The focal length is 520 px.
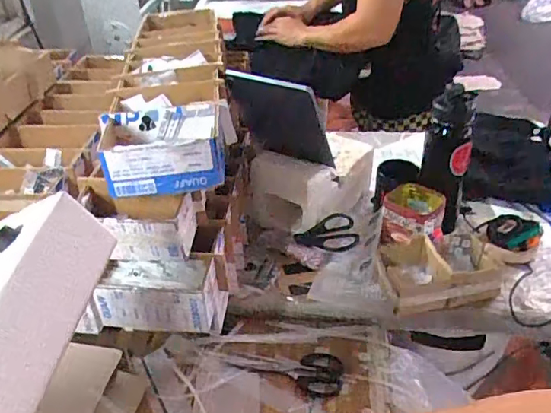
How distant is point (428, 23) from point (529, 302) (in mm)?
860

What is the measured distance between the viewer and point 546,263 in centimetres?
91.0

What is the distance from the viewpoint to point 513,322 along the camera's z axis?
82.3cm

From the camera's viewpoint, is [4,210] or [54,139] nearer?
[4,210]

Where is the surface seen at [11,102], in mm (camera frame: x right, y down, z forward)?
(-452, -179, 883)

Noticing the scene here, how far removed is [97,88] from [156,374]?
0.589 meters

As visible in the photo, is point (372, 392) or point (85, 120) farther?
point (85, 120)

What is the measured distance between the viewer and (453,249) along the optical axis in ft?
2.975

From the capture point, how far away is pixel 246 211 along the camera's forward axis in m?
0.954

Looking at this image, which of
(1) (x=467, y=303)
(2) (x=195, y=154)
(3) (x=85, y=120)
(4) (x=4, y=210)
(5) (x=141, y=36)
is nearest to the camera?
(2) (x=195, y=154)

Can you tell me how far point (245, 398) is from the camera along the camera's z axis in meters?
0.750

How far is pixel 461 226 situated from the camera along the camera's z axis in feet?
3.308

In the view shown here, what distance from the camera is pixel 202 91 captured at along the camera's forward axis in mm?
792

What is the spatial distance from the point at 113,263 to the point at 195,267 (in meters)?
0.117

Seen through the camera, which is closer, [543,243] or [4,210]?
[4,210]

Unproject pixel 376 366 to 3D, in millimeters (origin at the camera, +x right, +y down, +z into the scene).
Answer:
(150, 237, 786)

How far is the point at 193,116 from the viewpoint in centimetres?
73.7

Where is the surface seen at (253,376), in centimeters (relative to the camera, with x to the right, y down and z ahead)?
(-3.4, 25.1, 77.9)

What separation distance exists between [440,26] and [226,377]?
1.159 meters

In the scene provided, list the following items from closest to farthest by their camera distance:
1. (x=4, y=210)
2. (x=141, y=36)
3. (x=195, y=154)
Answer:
1. (x=195, y=154)
2. (x=4, y=210)
3. (x=141, y=36)

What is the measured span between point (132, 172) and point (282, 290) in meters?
0.341

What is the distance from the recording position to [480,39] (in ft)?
8.529

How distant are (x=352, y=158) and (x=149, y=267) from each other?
18.93 inches
